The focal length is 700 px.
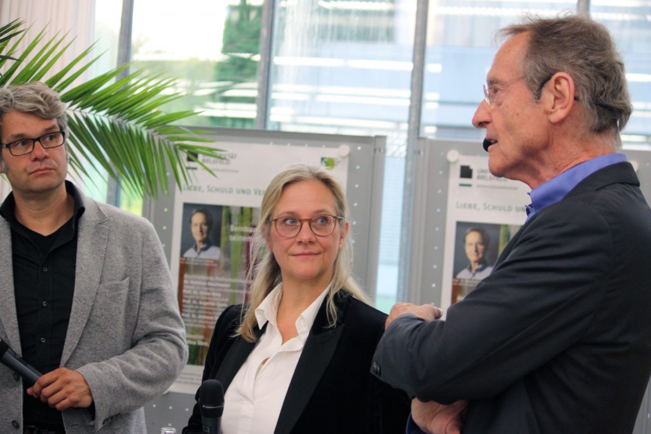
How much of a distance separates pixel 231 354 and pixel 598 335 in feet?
4.44

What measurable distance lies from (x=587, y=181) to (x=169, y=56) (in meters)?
5.66

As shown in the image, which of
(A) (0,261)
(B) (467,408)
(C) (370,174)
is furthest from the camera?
(C) (370,174)

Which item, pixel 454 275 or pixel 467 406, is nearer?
pixel 467 406

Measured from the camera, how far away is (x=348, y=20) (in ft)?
21.0

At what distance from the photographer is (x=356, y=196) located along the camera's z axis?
4117 mm

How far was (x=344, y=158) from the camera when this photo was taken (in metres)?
4.14

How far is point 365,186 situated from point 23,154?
2072mm

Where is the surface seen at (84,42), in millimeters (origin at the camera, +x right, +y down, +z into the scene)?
(-1706, -1229, 4945)

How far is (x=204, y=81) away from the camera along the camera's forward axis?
6469 millimetres

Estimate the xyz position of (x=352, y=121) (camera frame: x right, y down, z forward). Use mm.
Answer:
(246, -865, 6367)

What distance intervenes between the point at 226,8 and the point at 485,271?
147 inches

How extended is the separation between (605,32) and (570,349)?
0.71 m

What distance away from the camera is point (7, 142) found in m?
2.55

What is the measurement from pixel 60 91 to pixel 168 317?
109cm

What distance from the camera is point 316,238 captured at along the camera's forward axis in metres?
2.33

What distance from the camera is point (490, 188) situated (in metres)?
4.16

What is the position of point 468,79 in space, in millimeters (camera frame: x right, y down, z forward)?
(1266, -1221, 6203)

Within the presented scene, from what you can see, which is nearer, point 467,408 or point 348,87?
point 467,408

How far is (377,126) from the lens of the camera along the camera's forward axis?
6305 millimetres

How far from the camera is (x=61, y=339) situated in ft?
8.02

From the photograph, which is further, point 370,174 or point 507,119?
point 370,174

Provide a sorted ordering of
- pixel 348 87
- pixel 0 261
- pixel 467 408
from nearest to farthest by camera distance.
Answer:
pixel 467 408
pixel 0 261
pixel 348 87
